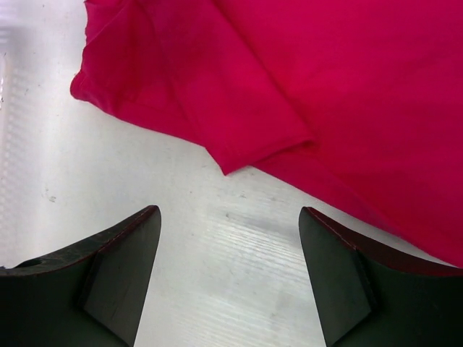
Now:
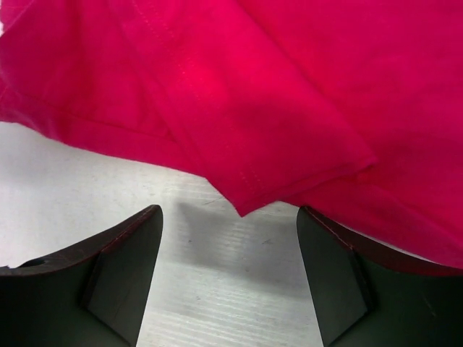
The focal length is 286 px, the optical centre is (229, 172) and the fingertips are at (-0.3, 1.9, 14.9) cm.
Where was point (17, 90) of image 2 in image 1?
[91, 79]
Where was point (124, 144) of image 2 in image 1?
[154, 120]
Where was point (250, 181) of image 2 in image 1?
[230, 150]
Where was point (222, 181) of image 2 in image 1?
[212, 148]
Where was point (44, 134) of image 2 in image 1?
[104, 111]
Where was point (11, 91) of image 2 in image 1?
[88, 80]
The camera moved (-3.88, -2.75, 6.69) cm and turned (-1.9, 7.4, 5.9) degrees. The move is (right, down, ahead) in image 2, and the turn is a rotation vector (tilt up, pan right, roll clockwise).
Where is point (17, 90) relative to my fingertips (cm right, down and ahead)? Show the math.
In image 1: (91, 79)
Lens distortion: small
Without the rotation = (91, 79) rotated by (1.9, -7.4, -5.9) degrees = (30, 79)
Parallax in x = 30 − 17 = 13 px
Pixels from centre = 30 − 229 = -199 px
Depth = (focal length × move right − pixels from centre × move ahead) / parallax = (286 × (-3.88) − (-199) × 6.69) / 13 = (-1109.68 − (-1331.31)) / 13 = 221.63 / 13 = 17.0 cm
Right of the camera ≈ -12.8 cm
Down from the camera ≈ -4.9 cm
From the fingertips = (right, down, depth) − fingertips = (-12.8, -4.9, 17.0) − (-0.3, 1.9, 14.9) = (-12.5, -6.8, 2.1) cm
Would the fingertips close on that exact spot? no
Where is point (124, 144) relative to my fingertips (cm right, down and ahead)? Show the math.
In image 1: (154, 120)
Lens distortion: small
Without the rotation = (154, 120) rotated by (1.9, -7.4, -5.9) degrees = (107, 118)
Parallax in y = 118 − 144 = -26 px
Pixels from centre = 118 − 172 = -54 px
Depth = (focal length × move down − pixels from centre × move ahead) / parallax = (286 × (-2.75) − (-54) × 6.69) / (-26) = (-786.5 − (-361.26)) / (-26) = -425.24 / (-26) = 16.4 cm
Right of the camera = (x − centre x) × depth / focal length = (124 − 229) × 16.4 / 286 = -6.0 cm
Down from the camera = (y − centre y) × depth / focal length = (144 − 172) × 16.4 / 286 = -1.6 cm
From the fingertips = (right, down, depth) − fingertips = (-6.0, -1.6, 16.4) − (-0.3, 1.9, 14.9) = (-5.7, -3.5, 1.5) cm
Would the fingertips close on that exact spot? no
